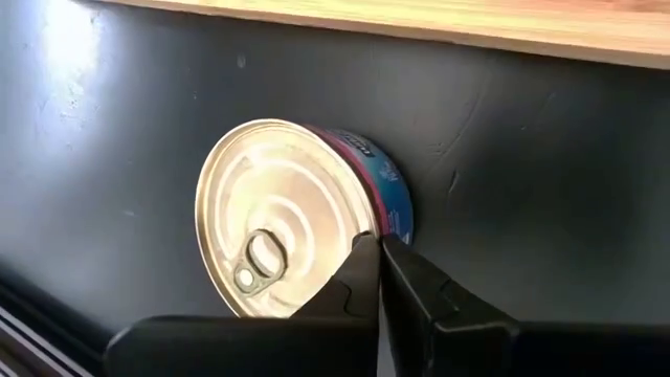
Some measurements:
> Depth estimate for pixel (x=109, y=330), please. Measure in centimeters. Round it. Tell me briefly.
Roughly 24 centimetres.
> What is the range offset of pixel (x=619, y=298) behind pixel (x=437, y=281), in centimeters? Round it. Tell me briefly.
5 centimetres.
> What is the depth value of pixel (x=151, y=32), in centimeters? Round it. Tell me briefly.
Depth: 19 centimetres.
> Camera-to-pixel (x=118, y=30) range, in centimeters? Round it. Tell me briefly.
Around 20 centimetres.
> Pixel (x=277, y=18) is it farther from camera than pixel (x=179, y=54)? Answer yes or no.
no
